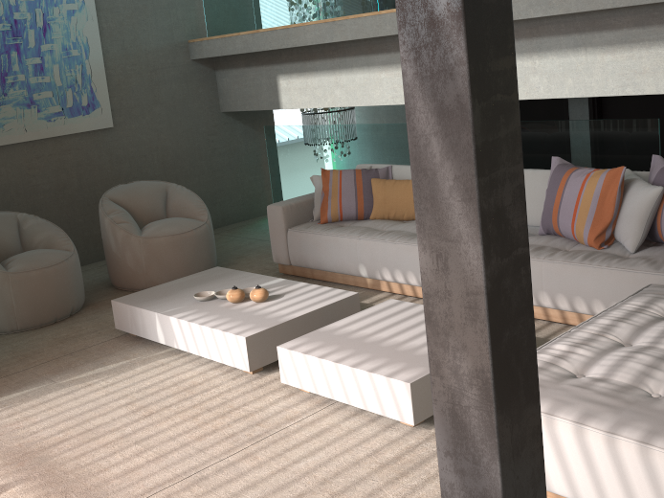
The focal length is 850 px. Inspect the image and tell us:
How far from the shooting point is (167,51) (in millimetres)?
8223

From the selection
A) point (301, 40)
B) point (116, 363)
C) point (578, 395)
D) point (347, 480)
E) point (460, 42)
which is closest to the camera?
point (460, 42)

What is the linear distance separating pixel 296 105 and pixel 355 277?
2383mm

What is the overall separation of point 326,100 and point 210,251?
1.79 meters

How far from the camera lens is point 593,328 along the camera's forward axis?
3788 millimetres

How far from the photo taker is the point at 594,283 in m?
4.76

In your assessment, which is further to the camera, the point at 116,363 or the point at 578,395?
the point at 116,363

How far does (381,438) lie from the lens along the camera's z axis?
152 inches

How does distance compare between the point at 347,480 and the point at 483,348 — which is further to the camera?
the point at 347,480

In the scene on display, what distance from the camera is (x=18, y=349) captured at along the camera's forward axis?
18.4 ft

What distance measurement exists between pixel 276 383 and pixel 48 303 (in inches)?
89.2

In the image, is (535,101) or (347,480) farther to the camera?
(535,101)

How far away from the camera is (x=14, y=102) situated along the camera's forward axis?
7.16 m

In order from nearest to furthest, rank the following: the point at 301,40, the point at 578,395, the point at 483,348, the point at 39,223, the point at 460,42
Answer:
the point at 460,42 → the point at 483,348 → the point at 578,395 → the point at 39,223 → the point at 301,40

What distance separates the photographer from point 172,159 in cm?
840

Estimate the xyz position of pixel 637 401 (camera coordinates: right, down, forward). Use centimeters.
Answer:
(108, 53, 308)

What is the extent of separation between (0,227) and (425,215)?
5.69 m

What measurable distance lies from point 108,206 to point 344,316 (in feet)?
8.73

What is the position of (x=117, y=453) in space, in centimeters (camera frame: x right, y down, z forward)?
(-100, 95, 397)

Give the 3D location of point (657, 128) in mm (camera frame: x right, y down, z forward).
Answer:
(2302, -854, 6065)

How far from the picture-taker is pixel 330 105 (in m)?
7.59

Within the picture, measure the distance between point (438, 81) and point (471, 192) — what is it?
169 millimetres

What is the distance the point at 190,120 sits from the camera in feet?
27.9
